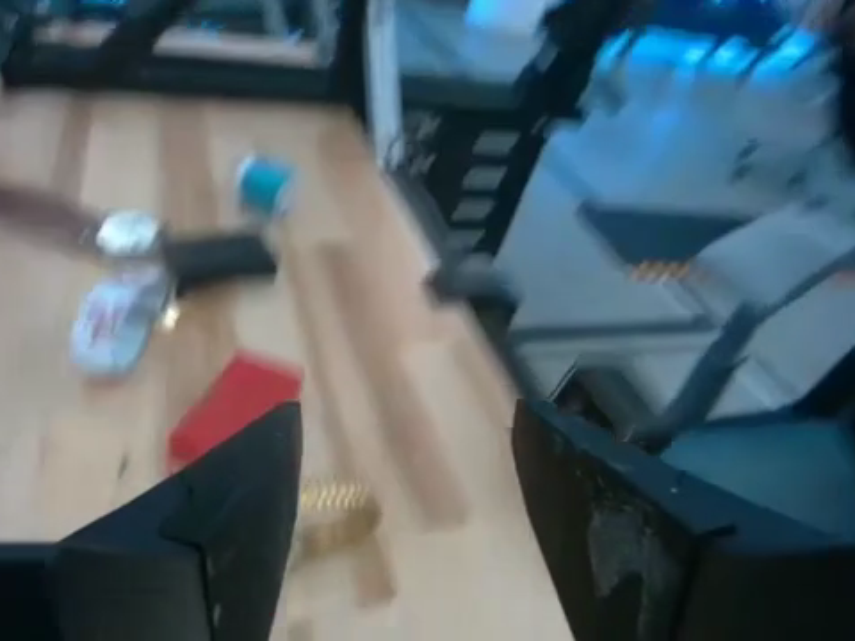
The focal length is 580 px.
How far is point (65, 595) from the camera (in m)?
0.035
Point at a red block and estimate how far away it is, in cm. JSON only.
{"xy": [257, 383], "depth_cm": 26.7}
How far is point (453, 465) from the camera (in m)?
0.272
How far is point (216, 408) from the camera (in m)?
0.253
